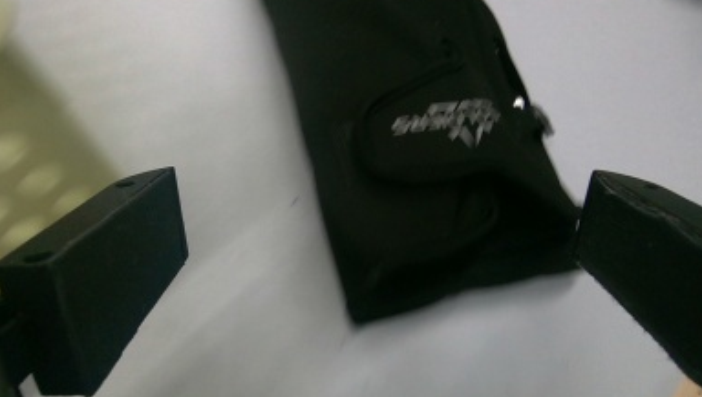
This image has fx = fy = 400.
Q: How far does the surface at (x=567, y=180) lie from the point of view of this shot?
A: It's about 16.9 centimeters away.
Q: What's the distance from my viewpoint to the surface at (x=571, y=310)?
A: 14.5 centimeters, roughly.
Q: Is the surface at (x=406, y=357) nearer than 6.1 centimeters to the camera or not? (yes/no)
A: No.
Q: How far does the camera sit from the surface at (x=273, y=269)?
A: Somewhere near 14.3 centimeters.
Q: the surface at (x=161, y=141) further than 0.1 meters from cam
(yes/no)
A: Yes.
